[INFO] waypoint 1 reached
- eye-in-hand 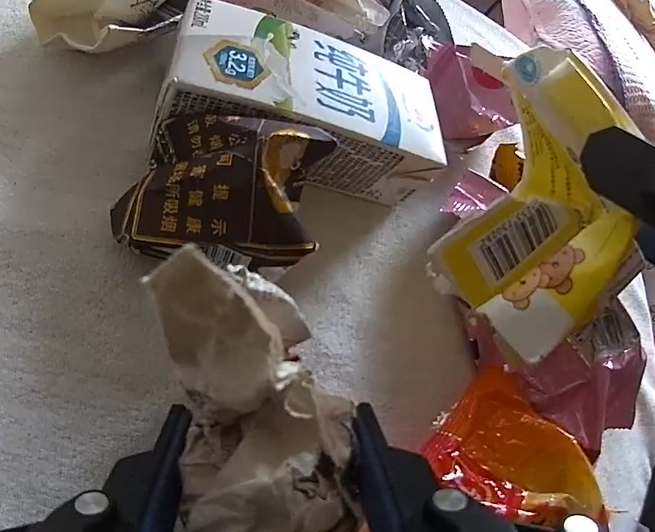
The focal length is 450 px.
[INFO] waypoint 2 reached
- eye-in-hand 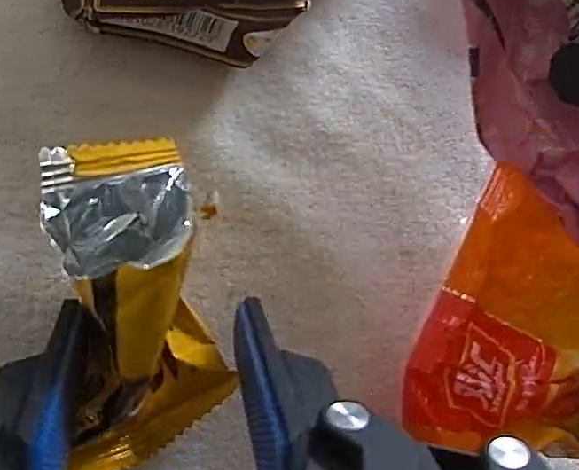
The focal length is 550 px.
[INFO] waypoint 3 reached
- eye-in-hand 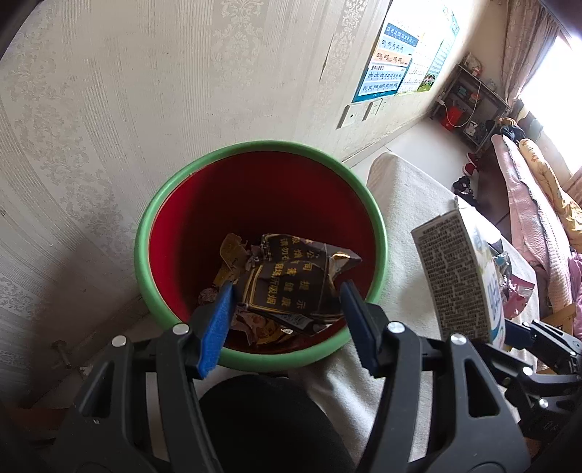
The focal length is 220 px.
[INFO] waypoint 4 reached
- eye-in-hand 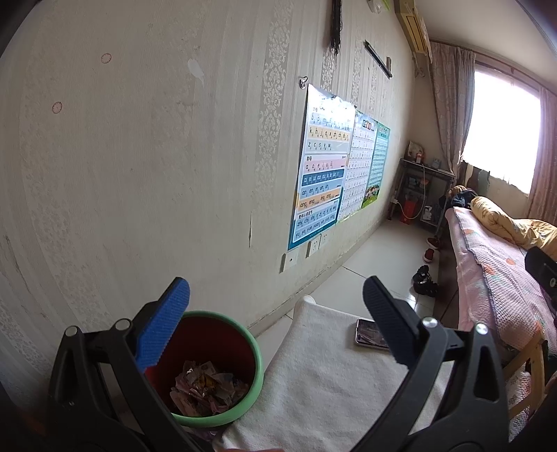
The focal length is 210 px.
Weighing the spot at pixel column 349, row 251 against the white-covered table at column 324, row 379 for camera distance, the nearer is the white-covered table at column 324, row 379.
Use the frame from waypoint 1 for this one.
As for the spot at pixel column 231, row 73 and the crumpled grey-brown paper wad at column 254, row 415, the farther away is the spot at pixel column 231, row 73.
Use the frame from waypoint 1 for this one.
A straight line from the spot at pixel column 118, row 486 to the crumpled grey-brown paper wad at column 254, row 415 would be 1.4 inches long.
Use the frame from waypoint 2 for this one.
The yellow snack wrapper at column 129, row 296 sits 3.4 inches from the camera.
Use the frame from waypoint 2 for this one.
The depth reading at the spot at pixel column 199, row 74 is 5.8 inches.
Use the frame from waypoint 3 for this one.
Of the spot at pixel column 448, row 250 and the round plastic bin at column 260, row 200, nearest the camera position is the spot at pixel column 448, row 250.
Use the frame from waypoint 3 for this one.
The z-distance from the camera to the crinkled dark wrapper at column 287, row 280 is 4.3 inches.
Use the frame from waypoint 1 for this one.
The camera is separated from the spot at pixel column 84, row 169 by 5.5 inches.
